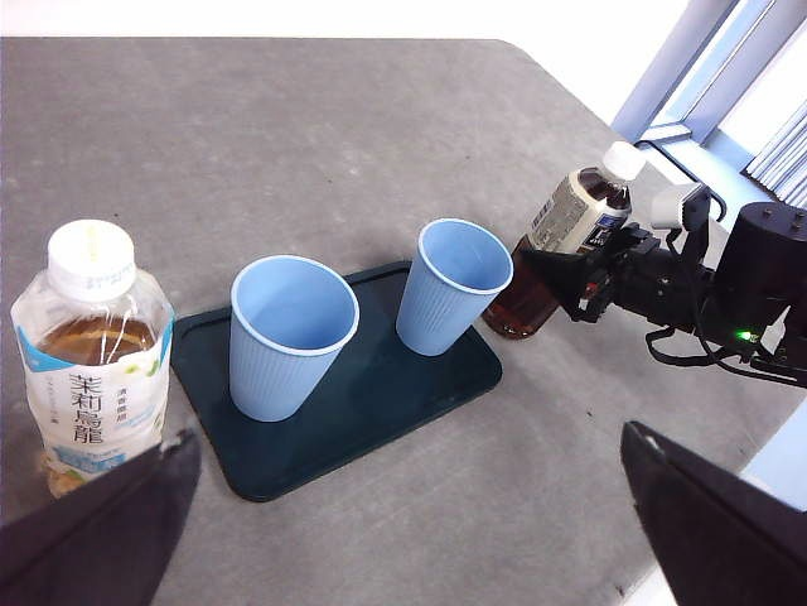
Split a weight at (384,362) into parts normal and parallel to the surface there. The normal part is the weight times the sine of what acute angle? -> Around 89°.
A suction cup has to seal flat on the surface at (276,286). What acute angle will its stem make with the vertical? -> Around 79°.
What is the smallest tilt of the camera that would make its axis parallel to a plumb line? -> Around 45°.
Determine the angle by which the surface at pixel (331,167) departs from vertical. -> Around 90°.
